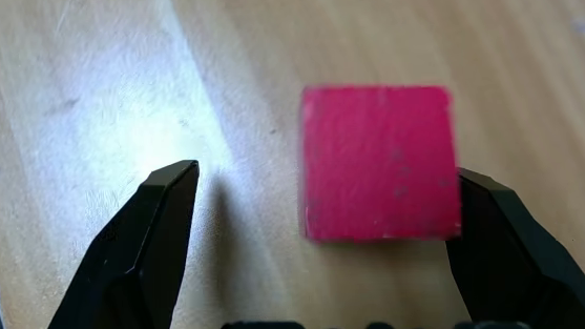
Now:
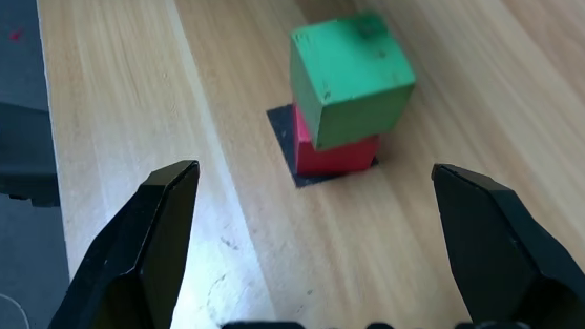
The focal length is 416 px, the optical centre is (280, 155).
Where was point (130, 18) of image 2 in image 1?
out of view
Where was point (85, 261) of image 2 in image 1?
on the gripper
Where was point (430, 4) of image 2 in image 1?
out of view
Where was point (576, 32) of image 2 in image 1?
out of view
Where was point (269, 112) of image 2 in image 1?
out of view
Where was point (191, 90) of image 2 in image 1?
out of view
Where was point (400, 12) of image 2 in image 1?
out of view
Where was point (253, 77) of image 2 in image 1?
out of view
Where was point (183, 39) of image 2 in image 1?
out of view
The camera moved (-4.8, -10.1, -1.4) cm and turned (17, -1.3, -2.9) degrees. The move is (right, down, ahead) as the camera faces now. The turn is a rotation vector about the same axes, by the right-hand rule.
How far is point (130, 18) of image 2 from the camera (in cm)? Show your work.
Match in image 1: out of view, so can't triangulate
Depth by eye ~ 29.2 cm
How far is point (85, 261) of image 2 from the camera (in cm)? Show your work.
Match in image 1: it moves with the camera, so can't triangulate
Depth by eye ~ 8.0 cm
